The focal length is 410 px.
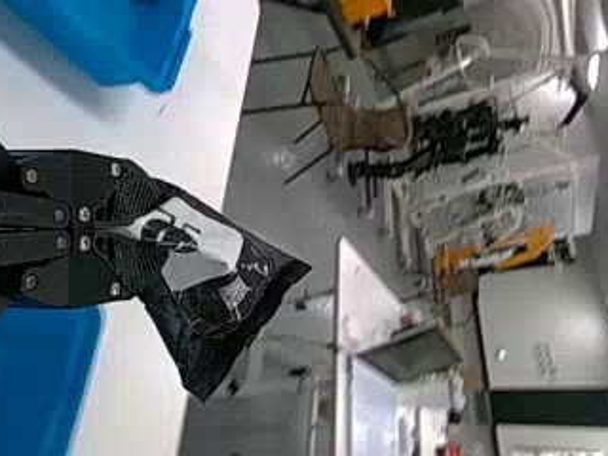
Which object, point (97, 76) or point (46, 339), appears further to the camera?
point (97, 76)

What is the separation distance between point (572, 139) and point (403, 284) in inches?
141.48

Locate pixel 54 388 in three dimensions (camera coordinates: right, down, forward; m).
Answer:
(-0.170, 0.110, 0.275)

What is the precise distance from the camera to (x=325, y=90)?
2.06 meters

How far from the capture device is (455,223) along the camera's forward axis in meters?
5.33

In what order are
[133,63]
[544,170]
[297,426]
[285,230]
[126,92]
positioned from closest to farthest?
[133,63] < [126,92] < [297,426] < [285,230] < [544,170]

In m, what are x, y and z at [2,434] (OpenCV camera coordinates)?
(-0.204, 0.140, 0.272)

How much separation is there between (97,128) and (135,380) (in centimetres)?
26.2

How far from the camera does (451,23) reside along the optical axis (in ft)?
15.47

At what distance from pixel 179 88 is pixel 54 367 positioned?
0.40 metres

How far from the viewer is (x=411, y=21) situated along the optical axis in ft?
15.59

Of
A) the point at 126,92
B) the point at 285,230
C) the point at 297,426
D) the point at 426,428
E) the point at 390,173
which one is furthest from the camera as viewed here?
the point at 390,173

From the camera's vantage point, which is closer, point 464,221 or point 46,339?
point 46,339

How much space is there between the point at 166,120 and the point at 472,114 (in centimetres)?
288.1

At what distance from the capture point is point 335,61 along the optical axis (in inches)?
144.99

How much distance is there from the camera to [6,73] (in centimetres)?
34.5

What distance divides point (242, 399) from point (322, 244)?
127.8 cm

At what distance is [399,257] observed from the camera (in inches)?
176.25

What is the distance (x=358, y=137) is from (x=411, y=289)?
2.90 m

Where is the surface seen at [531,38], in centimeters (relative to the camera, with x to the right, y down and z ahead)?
(261.5, -218.3, 476.8)

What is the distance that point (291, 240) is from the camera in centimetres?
245.0

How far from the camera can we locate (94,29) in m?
0.35

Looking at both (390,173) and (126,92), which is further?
(390,173)
